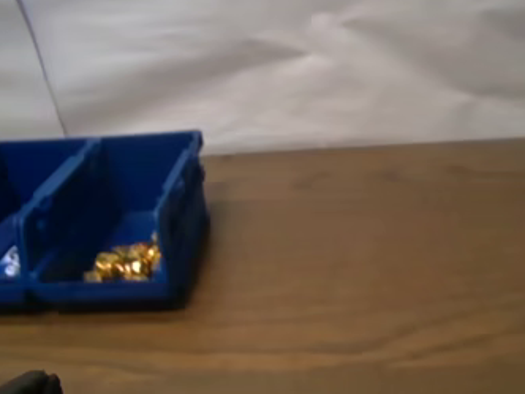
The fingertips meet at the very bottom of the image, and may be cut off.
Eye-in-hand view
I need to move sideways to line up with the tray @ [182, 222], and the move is 10.3 centimetres left.
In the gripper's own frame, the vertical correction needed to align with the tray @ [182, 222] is 11.8 centimetres down.
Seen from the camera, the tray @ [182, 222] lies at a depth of 39.9 centimetres.
